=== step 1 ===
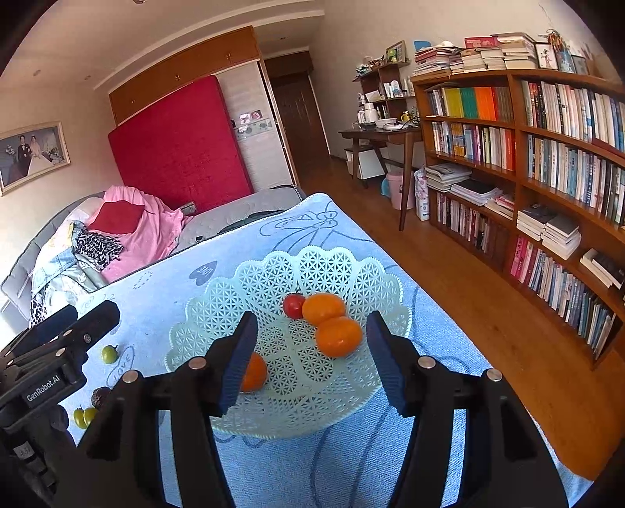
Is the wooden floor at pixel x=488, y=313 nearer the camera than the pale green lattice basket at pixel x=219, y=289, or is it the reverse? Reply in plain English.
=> The closer one is the pale green lattice basket.
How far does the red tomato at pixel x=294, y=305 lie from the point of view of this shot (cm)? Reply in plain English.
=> 25 cm.
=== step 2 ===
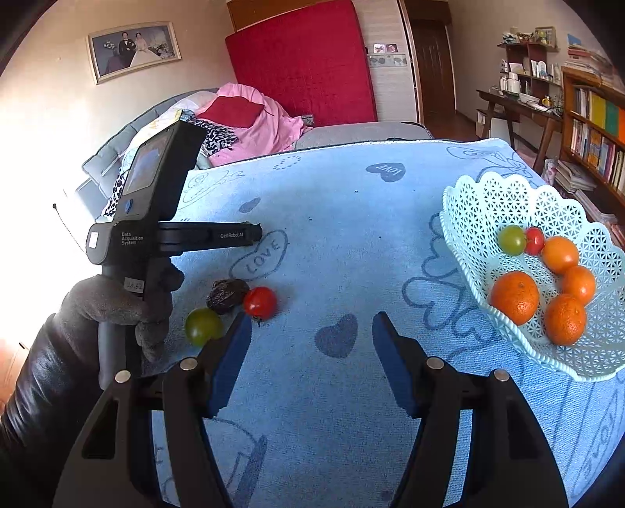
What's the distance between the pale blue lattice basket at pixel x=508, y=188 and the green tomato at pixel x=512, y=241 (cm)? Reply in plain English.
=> approx 6 cm
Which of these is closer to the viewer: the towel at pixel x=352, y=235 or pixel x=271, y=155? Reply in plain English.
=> Should be the towel at pixel x=352, y=235.
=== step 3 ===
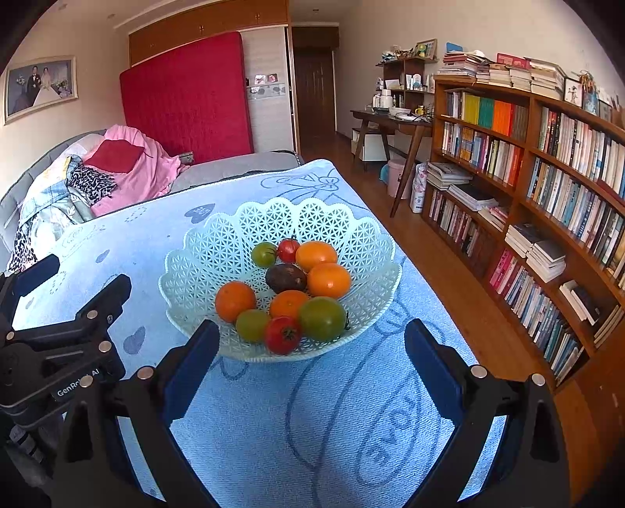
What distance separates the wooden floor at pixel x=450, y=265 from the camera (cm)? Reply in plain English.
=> 130 cm.
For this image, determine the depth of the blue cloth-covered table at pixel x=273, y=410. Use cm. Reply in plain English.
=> The camera is 15 cm from the blue cloth-covered table at pixel x=273, y=410.
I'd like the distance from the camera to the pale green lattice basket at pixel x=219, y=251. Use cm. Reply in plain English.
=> I'd estimate 26 cm.
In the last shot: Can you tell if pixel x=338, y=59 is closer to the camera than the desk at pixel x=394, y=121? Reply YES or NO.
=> NO
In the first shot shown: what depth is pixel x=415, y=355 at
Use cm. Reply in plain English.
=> Looks like 8 cm.
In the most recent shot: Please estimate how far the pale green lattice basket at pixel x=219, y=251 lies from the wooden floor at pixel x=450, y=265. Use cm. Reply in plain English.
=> Approximately 142 cm.
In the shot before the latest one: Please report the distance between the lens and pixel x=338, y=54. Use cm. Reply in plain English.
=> The depth is 206 cm.
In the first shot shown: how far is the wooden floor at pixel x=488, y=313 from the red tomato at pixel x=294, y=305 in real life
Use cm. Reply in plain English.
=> It's about 113 cm.
